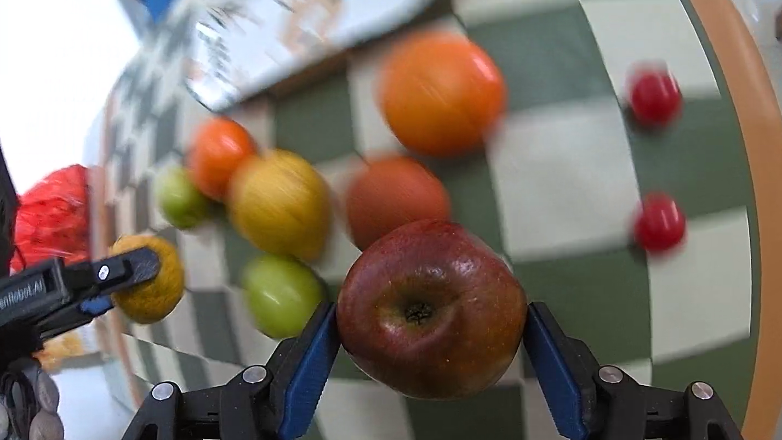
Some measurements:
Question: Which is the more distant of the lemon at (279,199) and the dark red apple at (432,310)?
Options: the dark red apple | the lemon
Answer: the lemon

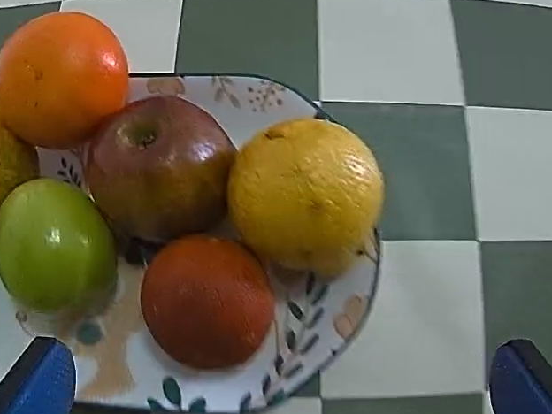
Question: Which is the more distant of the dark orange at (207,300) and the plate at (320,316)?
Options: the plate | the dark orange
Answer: the plate

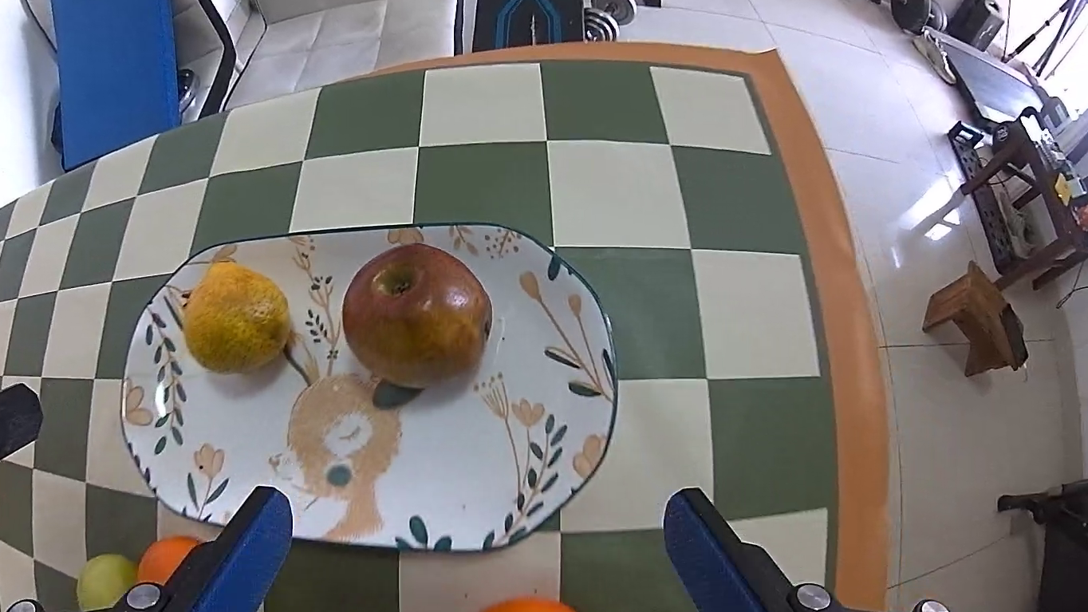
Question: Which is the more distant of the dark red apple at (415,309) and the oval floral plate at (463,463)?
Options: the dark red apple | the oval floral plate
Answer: the oval floral plate

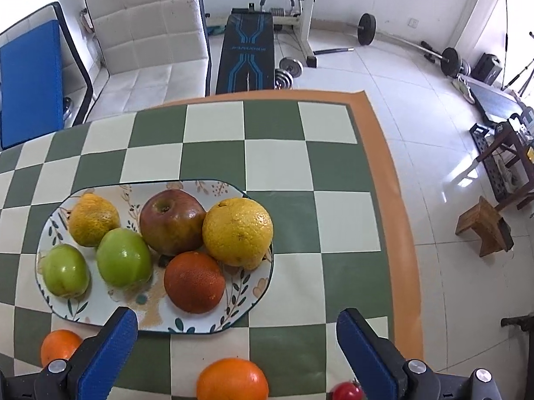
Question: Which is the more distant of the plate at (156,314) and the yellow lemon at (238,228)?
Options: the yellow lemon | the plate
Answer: the plate

